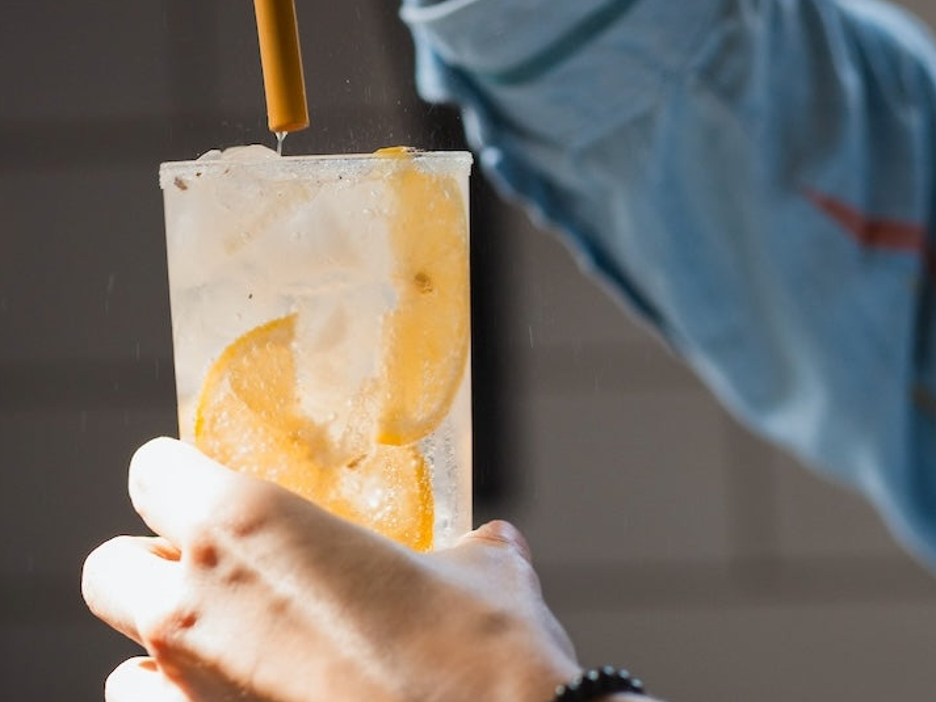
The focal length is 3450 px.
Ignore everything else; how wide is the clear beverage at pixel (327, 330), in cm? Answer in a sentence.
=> Width-wise, the clear beverage at pixel (327, 330) comes in at 6.8 centimetres.
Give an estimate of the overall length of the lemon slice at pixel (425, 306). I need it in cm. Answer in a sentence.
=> Lengthwise, the lemon slice at pixel (425, 306) comes in at around 5.9 centimetres.
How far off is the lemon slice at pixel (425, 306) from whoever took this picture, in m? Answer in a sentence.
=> The camera is separated from the lemon slice at pixel (425, 306) by 0.759 metres.
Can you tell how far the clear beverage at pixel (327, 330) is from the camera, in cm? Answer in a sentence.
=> The clear beverage at pixel (327, 330) sits 74.8 centimetres from the camera.
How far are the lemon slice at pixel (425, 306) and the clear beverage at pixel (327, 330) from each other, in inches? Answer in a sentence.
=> The distance of the lemon slice at pixel (425, 306) from the clear beverage at pixel (327, 330) is about 1.0 inches.
